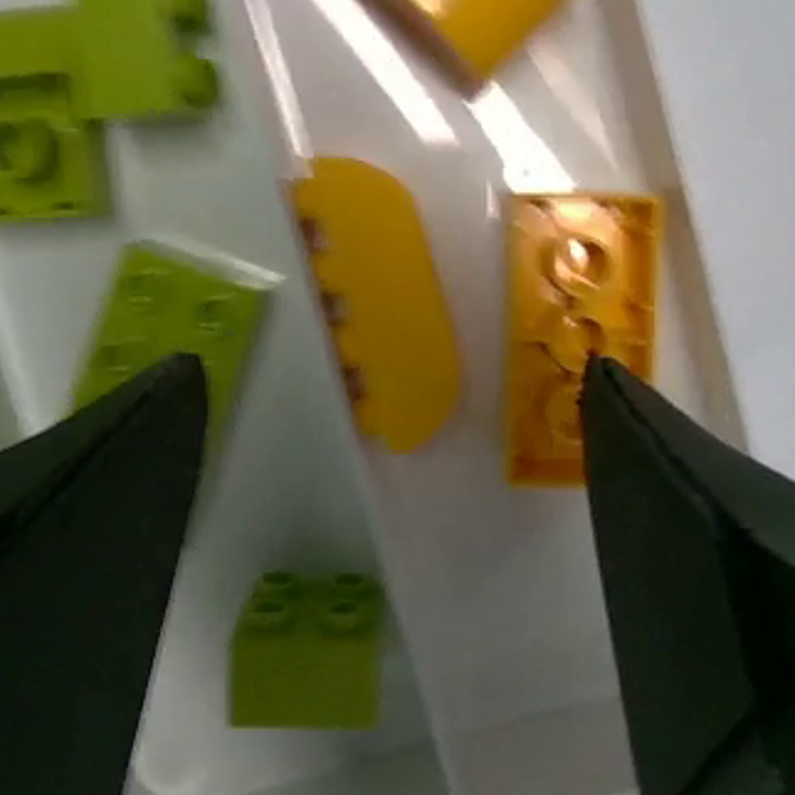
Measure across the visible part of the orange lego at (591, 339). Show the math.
Real span ≈ 3.1 cm
Edge pixels: (510, 338), (653, 341)
Span in the image = √((653 - 510)² + (341 - 338)²) = 143 px
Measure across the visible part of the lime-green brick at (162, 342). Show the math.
Real span ≈ 3.4 cm
Edge pixels: (98, 320), (243, 371)
Span in the image = √((243 - 98)² + (371 - 320)²) = 154 px
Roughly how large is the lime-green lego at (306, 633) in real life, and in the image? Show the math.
Real span ≈ 3.4 cm
Edge pixels: (306, 578), (306, 727)
Span in the image = 727 - 578 = 149 px
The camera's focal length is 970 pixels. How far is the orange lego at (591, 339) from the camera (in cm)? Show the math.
Depth = focal length · real span / span in the image = 970 · 3.1 / 143 = 21.0 cm
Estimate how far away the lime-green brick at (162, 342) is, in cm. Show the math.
Depth = focal length · real span / span in the image = 970 · 3.4 / 154 = 21.4 cm
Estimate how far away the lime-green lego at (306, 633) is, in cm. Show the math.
Depth = focal length · real span / span in the image = 970 · 3.4 / 149 = 22.1 cm
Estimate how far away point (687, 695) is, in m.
0.093
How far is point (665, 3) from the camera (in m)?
0.227
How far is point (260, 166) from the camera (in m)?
0.229
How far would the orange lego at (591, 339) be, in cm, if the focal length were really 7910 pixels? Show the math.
Depth = focal length · real span / span in the image = 7910 · 3.1 / 143 = 171.5 cm
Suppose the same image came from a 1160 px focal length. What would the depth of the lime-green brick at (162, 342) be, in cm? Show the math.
Depth = focal length · real span / span in the image = 1160 · 3.4 / 154 = 25.6 cm
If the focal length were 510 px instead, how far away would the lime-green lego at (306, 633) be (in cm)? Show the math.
Depth = focal length · real span / span in the image = 510 · 3.4 / 149 = 11.6 cm
